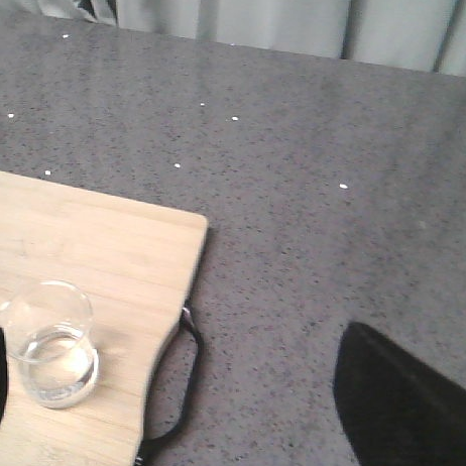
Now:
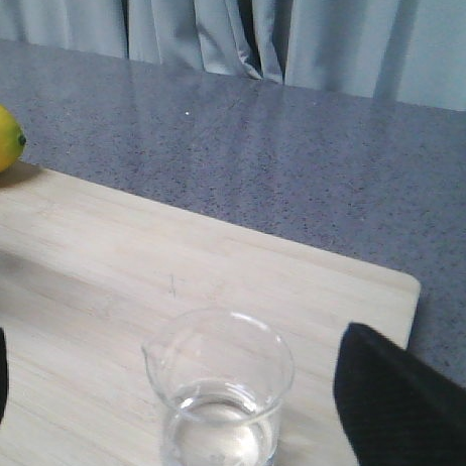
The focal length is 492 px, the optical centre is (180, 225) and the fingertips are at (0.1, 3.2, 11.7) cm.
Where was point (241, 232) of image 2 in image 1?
[78, 193]
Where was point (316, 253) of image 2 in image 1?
[136, 205]
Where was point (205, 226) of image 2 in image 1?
[48, 192]
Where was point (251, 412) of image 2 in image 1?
[78, 337]
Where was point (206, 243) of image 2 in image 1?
[49, 208]
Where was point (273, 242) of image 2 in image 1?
[103, 199]
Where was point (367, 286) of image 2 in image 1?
[170, 228]
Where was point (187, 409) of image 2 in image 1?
[33, 351]
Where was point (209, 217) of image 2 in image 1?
[51, 182]
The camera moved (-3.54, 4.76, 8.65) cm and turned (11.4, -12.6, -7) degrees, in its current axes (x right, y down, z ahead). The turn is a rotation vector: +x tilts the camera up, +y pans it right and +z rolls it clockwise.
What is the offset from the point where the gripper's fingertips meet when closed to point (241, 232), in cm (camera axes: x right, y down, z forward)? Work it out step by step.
Match in image 1: (78, 193)
Lens distortion: small
Without the rotation = (78, 193) rotated by (-11.4, 12.6, 7) degrees = (186, 286)
Disparity in x = 186 - 241 = -55 px
Pixels from centre = 186 - 180 = 6 px
Depth = (focal length * move right - pixels from centre * move ahead) / disparity = (492 * (-3.54) - 6 * 8.65) / (-55) = (-1741.68 - 51.9) / (-55) = -1793.58 / (-55) = 32.6 cm
Right of the camera = (x - centre x) * depth / focal length = (241 - 180) * 32.6 / 492 = 4.0 cm
Down from the camera = (y - centre y) * depth / focal length = (232 - 225) * 32.6 / 492 = 0.5 cm
Offset = (right, down, depth) - fingertips = (4.0, 0.5, 32.6) - (0.1, 3.2, 11.7) = (3.9, -2.7, 20.9) cm
Between the fingers? no
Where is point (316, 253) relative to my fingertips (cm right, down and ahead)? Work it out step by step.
Match in image 1: (136, 205)
Lens distortion: small
Without the rotation = (136, 205) rotated by (-11.4, 12.6, 7) degrees = (242, 305)
Disparity in x = 242 - 316 = -74 px
Pixels from centre = 242 - 180 = 62 px
Depth = (focal length * move right - pixels from centre * move ahead) / disparity = (492 * (-3.54) - 62 * 8.65) / (-74) = (-1741.68 - 536.3) / (-74) = -2277.98 / (-74) = 30.8 cm
Right of the camera = (x - centre x) * depth / focal length = (316 - 180) * 30.8 / 492 = 8.5 cm
Down from the camera = (y - centre y) * depth / focal length = (253 - 225) * 30.8 / 492 = 1.8 cm
Offset = (right, down, depth) - fingertips = (8.5, 1.8, 30.8) - (0.1, 3.2, 11.7) = (8.4, -1.4, 19.1) cm
Between the fingers? no
